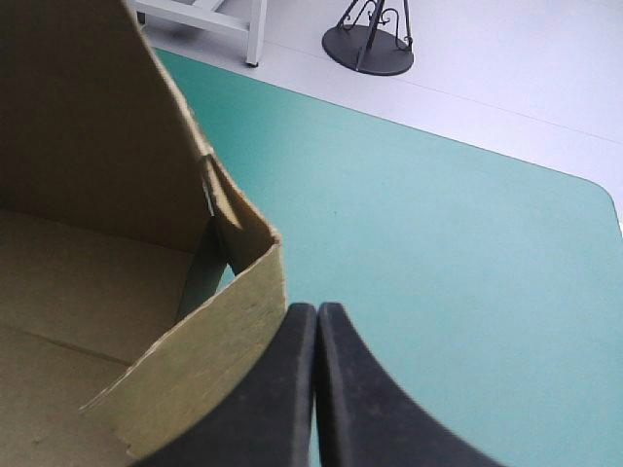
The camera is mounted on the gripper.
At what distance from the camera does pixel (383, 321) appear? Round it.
0.46 m.
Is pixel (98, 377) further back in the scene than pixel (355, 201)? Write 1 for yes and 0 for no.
0
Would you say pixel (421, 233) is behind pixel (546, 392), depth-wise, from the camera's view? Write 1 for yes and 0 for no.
1
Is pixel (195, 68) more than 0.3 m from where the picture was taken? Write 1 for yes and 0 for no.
1
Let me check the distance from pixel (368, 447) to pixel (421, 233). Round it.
0.50 m.
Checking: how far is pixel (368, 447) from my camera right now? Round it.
0.06 m.
